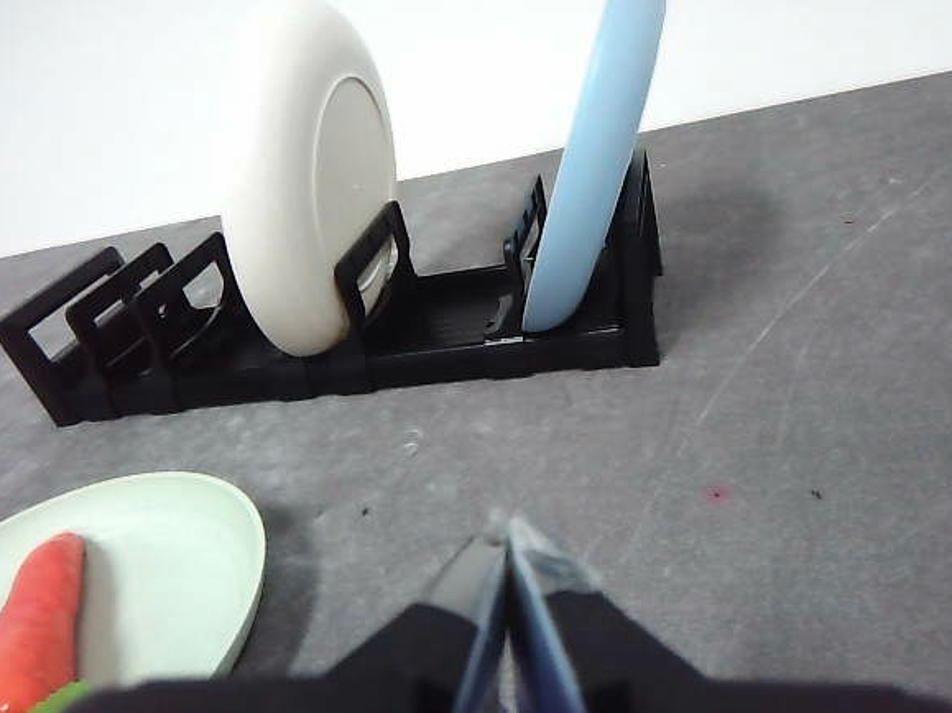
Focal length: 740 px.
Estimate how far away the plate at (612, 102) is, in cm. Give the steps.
Physical size ~ 2.7 cm
Edge pixels: (563, 156), (623, 174)
Size in the image = sqrt((623 - 563)**2 + (174 - 156)**2) = 63 px
Depth = focal length * physical size / size in the image = 740 * 2.7 / 63 = 31.7 cm
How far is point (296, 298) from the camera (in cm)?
39.2
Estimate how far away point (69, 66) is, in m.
0.772
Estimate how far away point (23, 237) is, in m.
0.901
